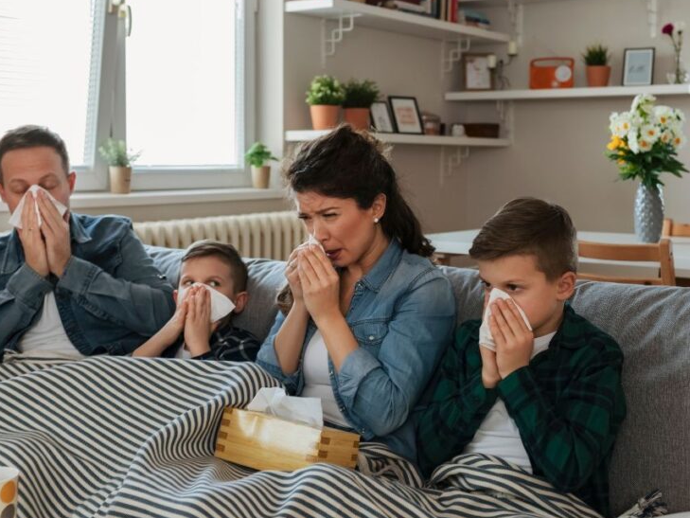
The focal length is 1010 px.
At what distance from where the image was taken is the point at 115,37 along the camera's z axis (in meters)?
3.90

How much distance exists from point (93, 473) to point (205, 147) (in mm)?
2772

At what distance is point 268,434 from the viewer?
1703mm

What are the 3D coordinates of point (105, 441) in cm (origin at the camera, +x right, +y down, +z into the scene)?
(-43, 33, 180)

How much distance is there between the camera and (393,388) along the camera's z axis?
5.77ft

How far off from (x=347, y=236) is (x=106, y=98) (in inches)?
89.1

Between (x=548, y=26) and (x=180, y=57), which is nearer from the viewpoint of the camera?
(x=180, y=57)

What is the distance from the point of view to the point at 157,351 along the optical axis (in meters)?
2.19

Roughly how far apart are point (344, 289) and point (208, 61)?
2595 millimetres

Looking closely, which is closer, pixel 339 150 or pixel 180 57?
pixel 339 150

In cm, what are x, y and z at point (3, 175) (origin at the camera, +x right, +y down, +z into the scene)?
(-77, -19, 227)

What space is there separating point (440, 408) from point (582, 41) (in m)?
3.95

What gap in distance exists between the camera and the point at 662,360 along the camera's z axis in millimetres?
1689

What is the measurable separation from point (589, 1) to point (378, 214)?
3746 millimetres

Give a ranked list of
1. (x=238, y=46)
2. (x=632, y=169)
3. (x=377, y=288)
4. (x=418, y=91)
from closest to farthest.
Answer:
(x=377, y=288) < (x=632, y=169) < (x=238, y=46) < (x=418, y=91)

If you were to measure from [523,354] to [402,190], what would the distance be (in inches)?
21.3

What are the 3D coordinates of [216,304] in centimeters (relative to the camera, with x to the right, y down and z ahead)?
(-28, 10, 220)

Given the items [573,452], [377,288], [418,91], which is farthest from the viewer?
[418,91]

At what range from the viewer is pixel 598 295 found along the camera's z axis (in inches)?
72.4

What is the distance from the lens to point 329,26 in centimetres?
471

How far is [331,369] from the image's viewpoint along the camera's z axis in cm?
189

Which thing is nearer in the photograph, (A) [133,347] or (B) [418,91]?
(A) [133,347]

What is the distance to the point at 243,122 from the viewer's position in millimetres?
4520
